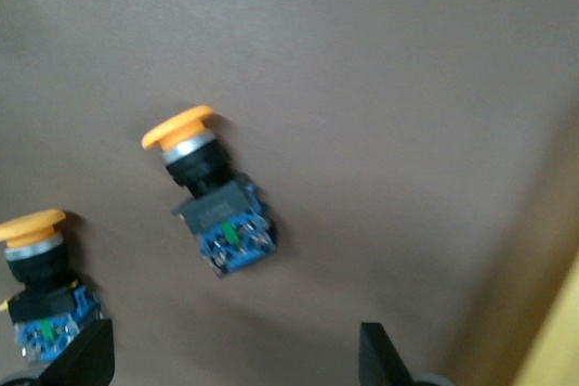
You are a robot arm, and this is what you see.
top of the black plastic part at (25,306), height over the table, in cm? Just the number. 2.9
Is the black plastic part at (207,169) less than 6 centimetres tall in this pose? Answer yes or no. Yes.
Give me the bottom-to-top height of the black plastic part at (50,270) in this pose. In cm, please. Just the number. 3.1
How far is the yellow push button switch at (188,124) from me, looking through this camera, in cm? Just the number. 20.1
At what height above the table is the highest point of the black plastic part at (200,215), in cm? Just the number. 2.6
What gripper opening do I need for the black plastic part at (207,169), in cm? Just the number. 2.8
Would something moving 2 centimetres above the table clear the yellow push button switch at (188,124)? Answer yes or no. No.
